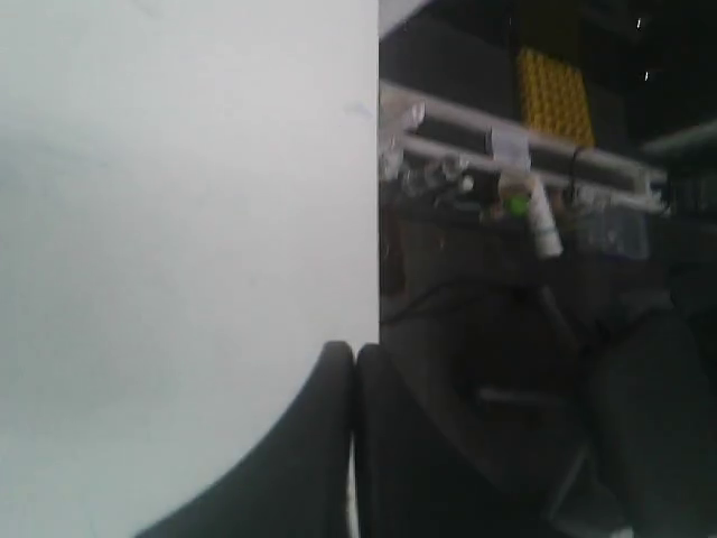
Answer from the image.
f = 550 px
The picture puts the point at x=616, y=159 at a depth of 191 cm.
The range from the camera to the point at x=623, y=460 is 121 cm.
The camera sees the point at x=137, y=446 at a depth of 37 cm.
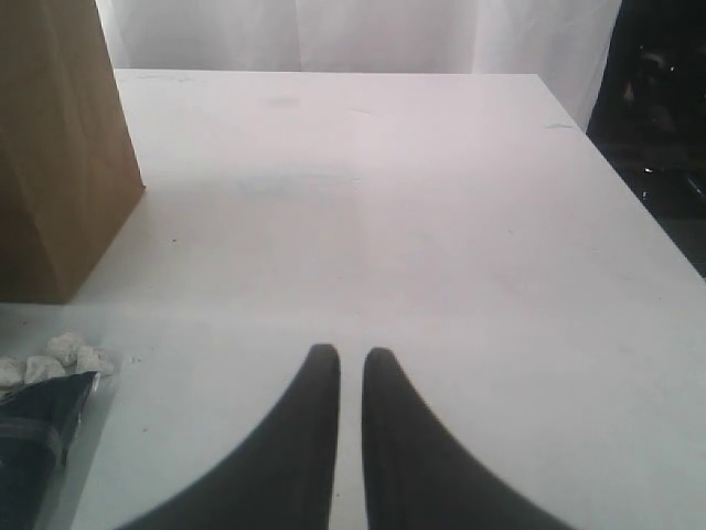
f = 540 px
The picture puts the point at x=676, y=150 at a depth of 185 cm.
The range from the camera to the point at x=132, y=95 is 65 cm.
The camera sees the point at x=81, y=465 at a depth of 27 cm.
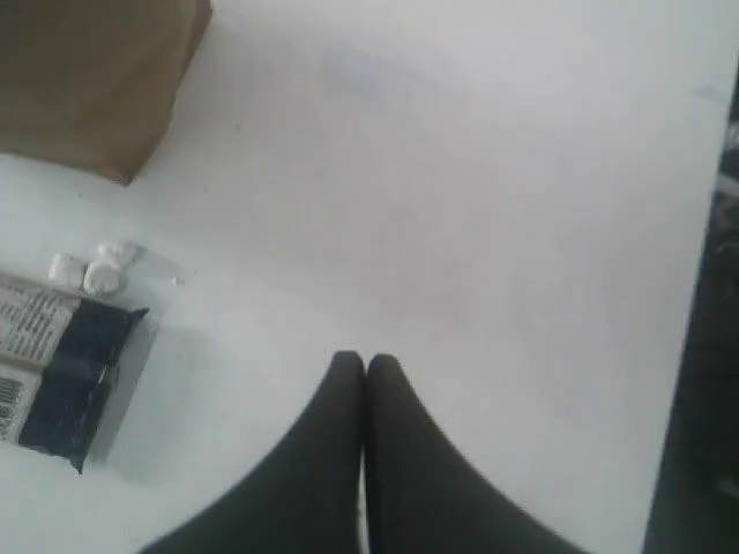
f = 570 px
The picture puts the point at x=618, y=377 at a depth of 44 cm.
The range from the camera to the point at x=607, y=435 is 43 cm.
The camera sees the point at x=558, y=513 at a depth of 41 cm.
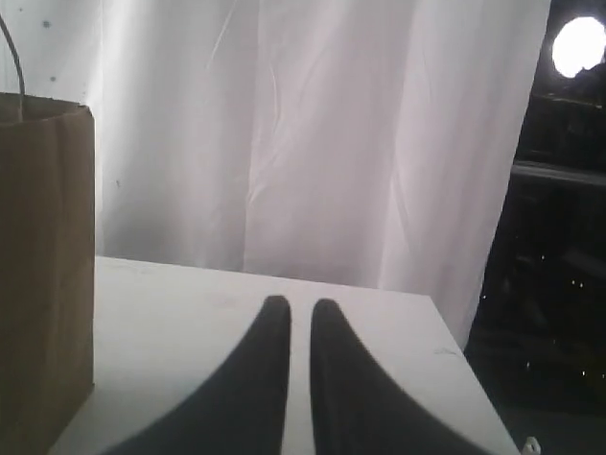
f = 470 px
The picture puts the point at x=562, y=397 at a depth of 162 cm.
The range from the camera to the point at x=586, y=47 is 85 cm.
The camera sees the point at x=145, y=373 at a depth of 51 cm.
